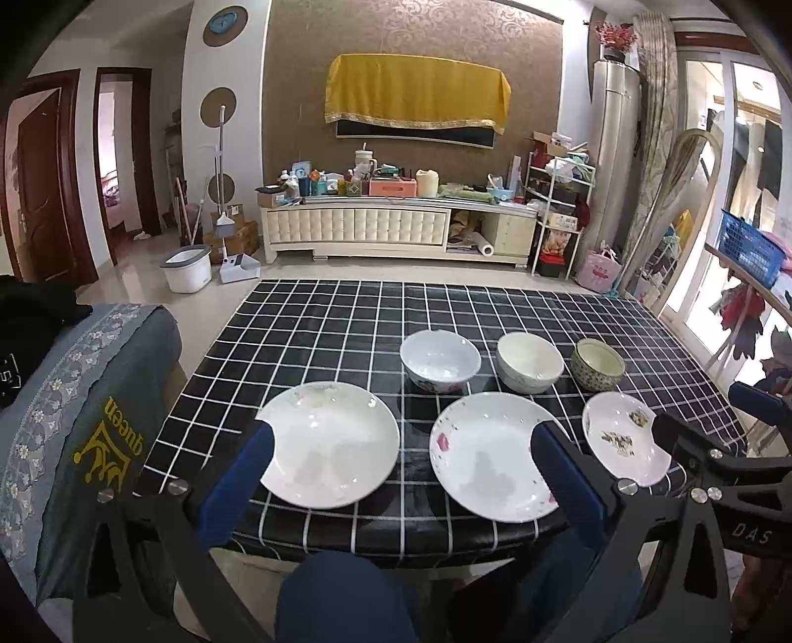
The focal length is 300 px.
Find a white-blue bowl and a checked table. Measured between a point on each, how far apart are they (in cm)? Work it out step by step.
White-blue bowl: pixel (439, 360), depth ≈ 45.9 cm
Checked table: pixel (346, 317), depth ≈ 58.2 cm
Offset in the image plane ≈ 17.8 cm
Depth offset = 58.2 − 45.9 = 12.3 cm
Straight-line distance = √(offset in the image plane² + depth offset²) = √(17.8² + 12.3²) = 21.6 cm
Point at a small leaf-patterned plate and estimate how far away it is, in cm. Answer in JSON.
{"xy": [625, 438], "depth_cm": 34.9}
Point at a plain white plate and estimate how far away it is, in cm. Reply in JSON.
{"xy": [329, 443], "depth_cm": 33.8}
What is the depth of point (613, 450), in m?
0.335
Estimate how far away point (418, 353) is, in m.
0.452
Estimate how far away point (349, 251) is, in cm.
179.0
